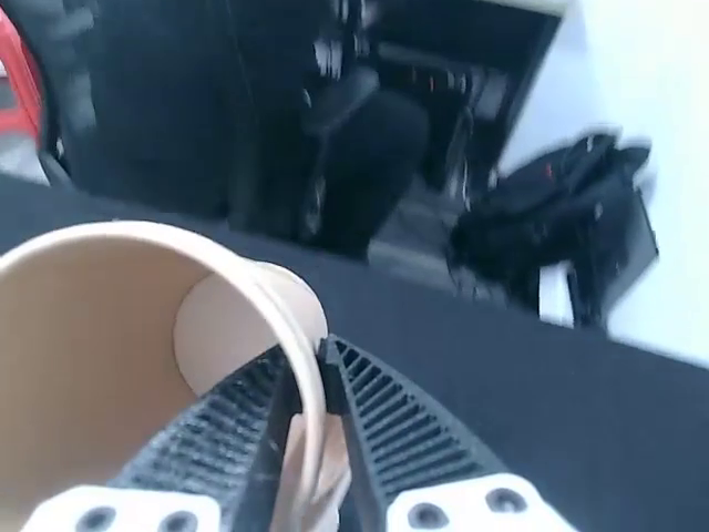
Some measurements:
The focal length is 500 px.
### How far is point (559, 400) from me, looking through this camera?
about 14.6 in

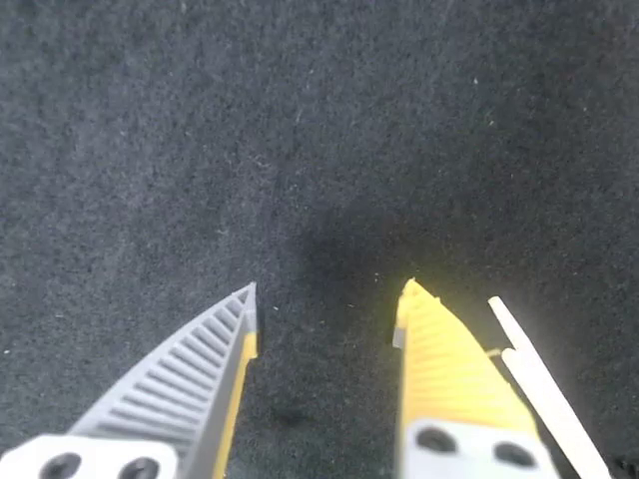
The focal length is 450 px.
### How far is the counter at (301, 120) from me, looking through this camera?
about 5.2 in

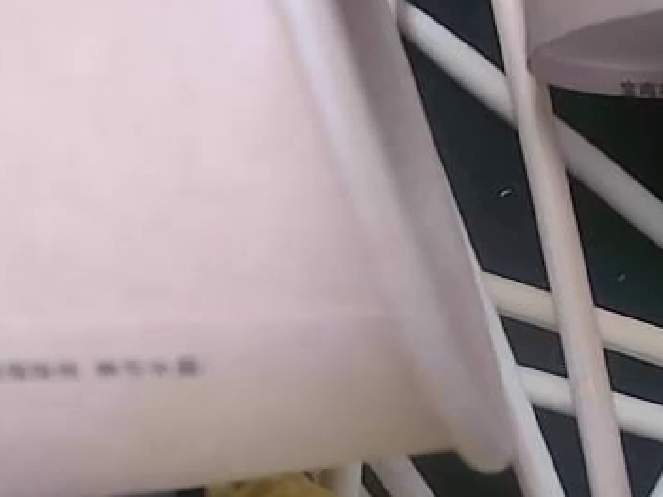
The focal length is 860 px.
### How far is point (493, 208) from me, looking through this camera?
about 5.7 in

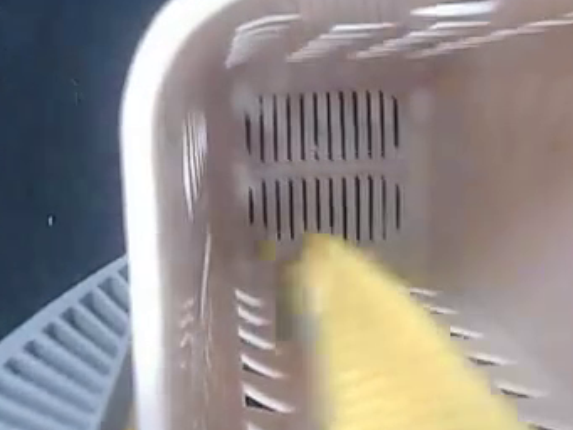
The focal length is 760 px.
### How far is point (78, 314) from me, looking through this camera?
about 4.2 in

